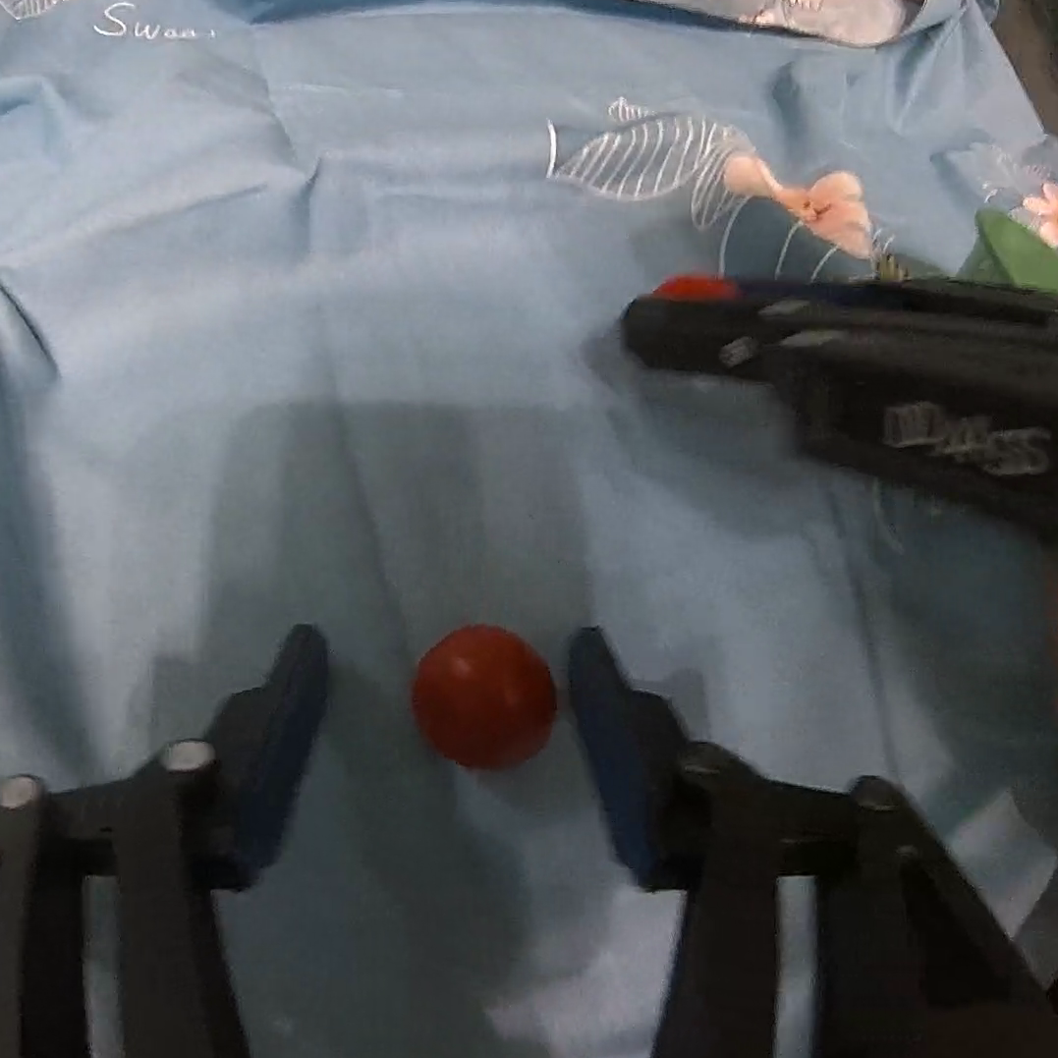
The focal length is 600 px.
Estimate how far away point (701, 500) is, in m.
0.156
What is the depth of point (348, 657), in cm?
12.5
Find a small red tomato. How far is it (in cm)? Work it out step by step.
Location: (480, 688)
Edges: (412, 696), (555, 696)
Size in pixels = 555 - 412 = 143 px
Physical size ≈ 2.7 cm
Distance = focal length · physical size / size in pixels = 600 · 2.7 / 143 = 11.3 cm
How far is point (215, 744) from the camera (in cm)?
8.1
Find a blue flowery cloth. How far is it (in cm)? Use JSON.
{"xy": [235, 249], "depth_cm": 15.9}
